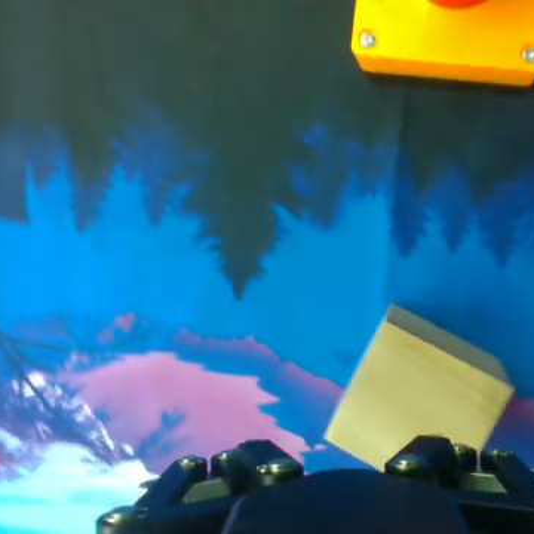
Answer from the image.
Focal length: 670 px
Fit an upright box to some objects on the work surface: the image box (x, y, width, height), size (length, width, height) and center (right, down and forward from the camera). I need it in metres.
wooden block: [326, 306, 187, 163]; [0.062, 0.062, 0.057]; [0.071, 0.057, 0.304] m

